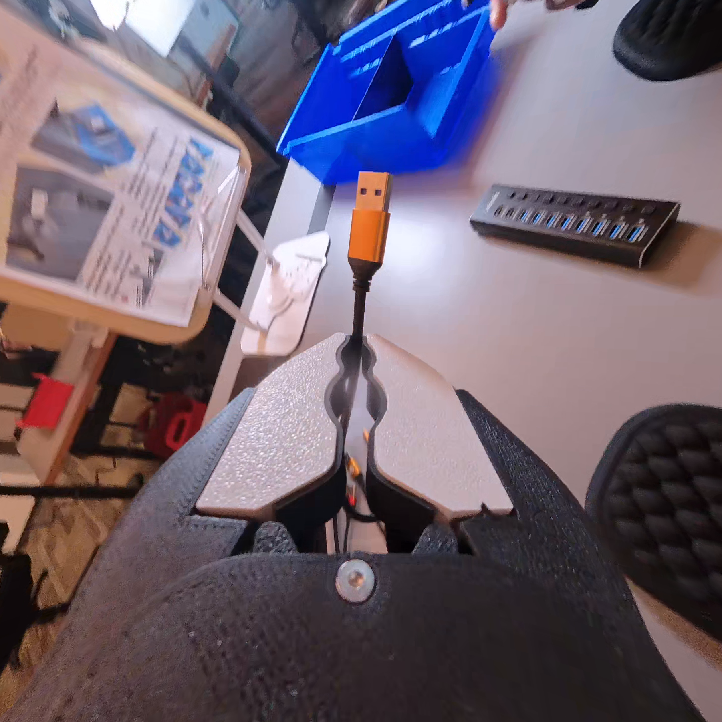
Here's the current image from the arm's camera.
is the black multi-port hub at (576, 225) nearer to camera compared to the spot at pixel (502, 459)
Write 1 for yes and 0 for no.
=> 0
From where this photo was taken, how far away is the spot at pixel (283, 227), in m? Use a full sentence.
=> From the viewpoint of this photo, the spot at pixel (283, 227) is 0.667 metres away.
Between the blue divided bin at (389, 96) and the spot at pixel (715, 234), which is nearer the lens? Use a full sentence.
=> Between the spot at pixel (715, 234) and the blue divided bin at (389, 96), the lens is nearest to the spot at pixel (715, 234).
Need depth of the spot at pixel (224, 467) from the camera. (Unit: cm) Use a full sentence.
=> The camera sees the spot at pixel (224, 467) at a depth of 7.2 centimetres.
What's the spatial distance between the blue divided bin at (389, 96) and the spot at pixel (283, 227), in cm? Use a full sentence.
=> The blue divided bin at (389, 96) and the spot at pixel (283, 227) are 29.5 centimetres apart.
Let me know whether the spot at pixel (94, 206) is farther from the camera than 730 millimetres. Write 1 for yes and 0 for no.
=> 0
